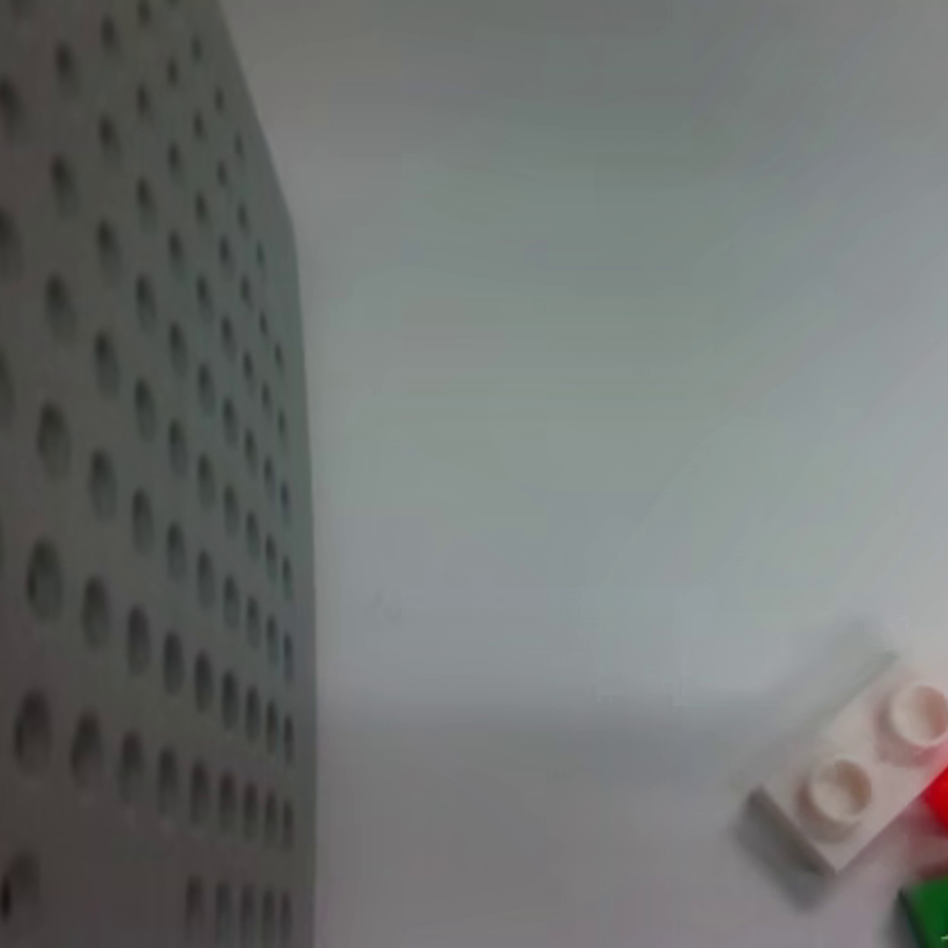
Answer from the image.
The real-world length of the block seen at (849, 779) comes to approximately 1.1 inches.
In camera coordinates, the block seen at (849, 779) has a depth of 7.5 inches.
